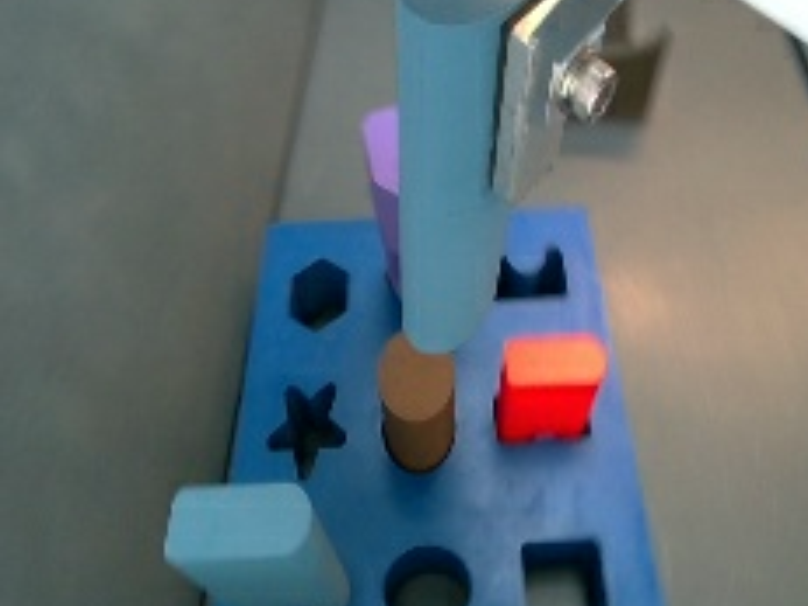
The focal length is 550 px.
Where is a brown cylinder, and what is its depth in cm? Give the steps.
Position in the image: (414, 387)
Edge pixels: (383, 402), (452, 402)
Span in pixels = 452 - 383 = 69 px
Actual span ~ 3.5 cm
Distance = focal length * actual span / span in pixels = 550 * 3.5 / 69 = 27.9 cm
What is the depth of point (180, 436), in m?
0.341
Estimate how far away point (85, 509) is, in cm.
29.1
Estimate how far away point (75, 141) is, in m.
0.345
